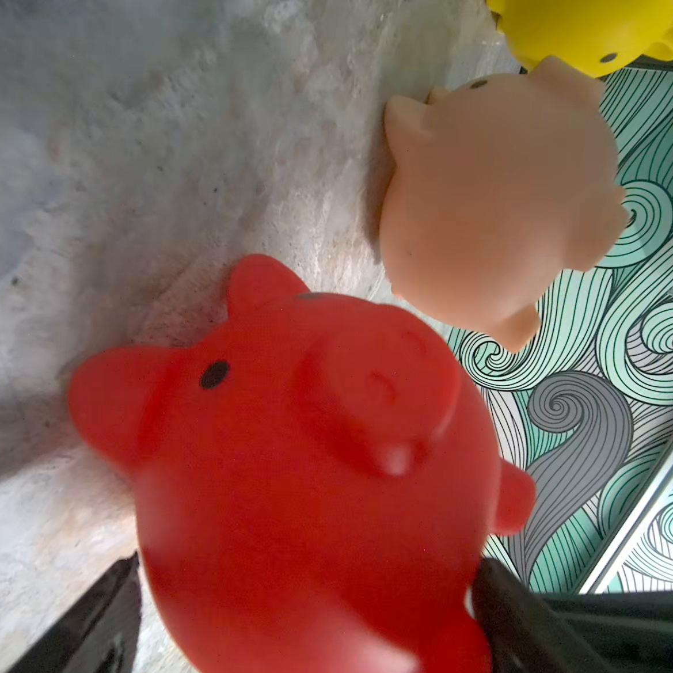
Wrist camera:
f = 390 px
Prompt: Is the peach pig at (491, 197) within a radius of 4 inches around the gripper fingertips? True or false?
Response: false

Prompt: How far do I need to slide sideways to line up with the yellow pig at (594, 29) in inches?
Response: right: 6.4 inches

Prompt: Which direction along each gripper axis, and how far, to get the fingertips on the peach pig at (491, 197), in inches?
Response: right: 3.3 inches / up: 2.7 inches / forward: 4.5 inches

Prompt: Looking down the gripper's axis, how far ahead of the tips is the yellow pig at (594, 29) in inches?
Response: 8.0 inches

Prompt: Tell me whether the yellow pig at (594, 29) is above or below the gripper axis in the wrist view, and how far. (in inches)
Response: up: 5.5 inches

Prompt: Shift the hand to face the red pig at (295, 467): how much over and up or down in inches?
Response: left: 0.0 inches / up: 1.3 inches

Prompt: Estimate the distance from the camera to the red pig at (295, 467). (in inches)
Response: 3.0 inches

